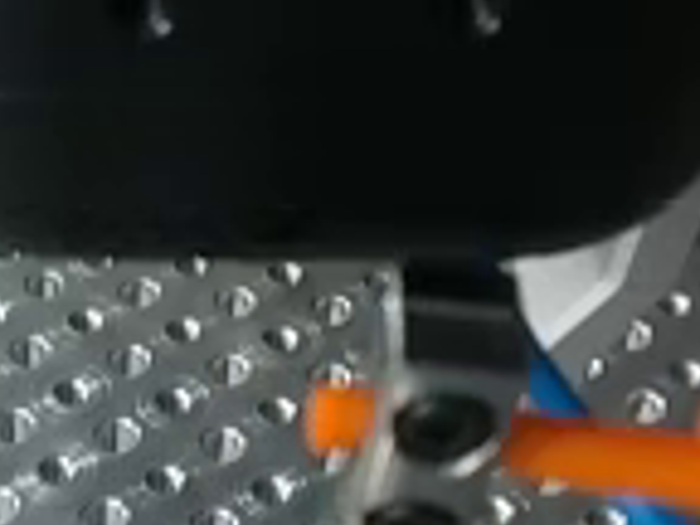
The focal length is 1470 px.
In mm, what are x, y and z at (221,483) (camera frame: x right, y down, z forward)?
(-23, 41, 270)

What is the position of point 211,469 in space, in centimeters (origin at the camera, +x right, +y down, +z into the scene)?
(-2.5, 3.8, 27.3)

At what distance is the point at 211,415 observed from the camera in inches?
11.11

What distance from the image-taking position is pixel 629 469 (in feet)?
0.217

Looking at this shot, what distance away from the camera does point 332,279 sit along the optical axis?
0.317m

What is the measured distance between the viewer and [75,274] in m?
0.308

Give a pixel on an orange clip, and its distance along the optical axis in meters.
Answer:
[648,464], 0.066 meters

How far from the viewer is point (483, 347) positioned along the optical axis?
0.060 m

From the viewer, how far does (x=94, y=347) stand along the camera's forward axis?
0.960 feet

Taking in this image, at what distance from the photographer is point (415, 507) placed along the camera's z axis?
0.209ft

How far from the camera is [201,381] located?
289 mm
